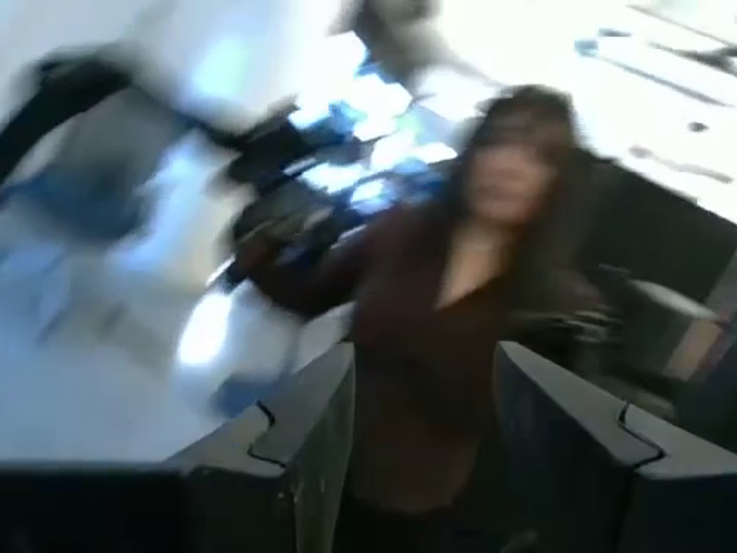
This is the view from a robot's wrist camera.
farther from lens, point (x=266, y=450) or point (x=693, y=108) = point (x=693, y=108)
point (x=295, y=406) to point (x=338, y=354) straight line (cm) = 2.4
point (x=338, y=354) distance from viewpoint (cm) = 9.8
Distance (point (x=693, y=108), point (x=186, y=43)) (cm) = 290.1
camera depth of point (x=295, y=406) (cm) = 7.5
point (x=186, y=43) distance from viewpoint (cm) = 279.3
